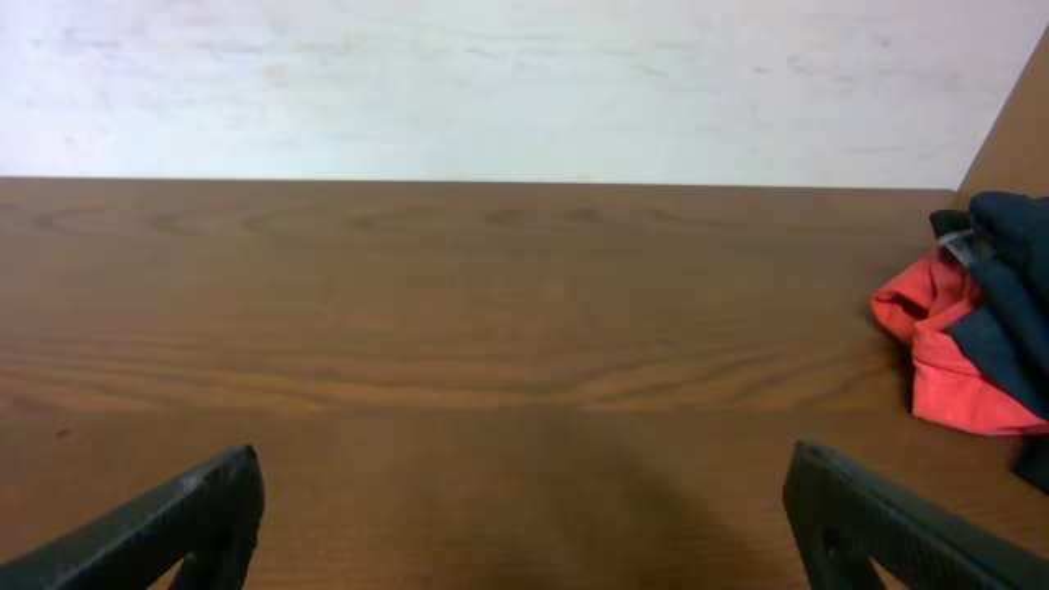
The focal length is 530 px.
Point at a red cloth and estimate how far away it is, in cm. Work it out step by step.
Pixel: (930, 295)
Edge pixels: (903, 272), (988, 433)
Size in pixels = sqrt((988 - 903)**2 + (433 - 272)**2) = 182 px
Real size ~ 11.8 cm
Distance = focal length * real size / size in pixels = 530 * 11.8 / 182 = 34.4 cm
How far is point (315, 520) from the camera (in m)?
0.262
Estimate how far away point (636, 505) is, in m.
0.274
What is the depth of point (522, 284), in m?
0.442
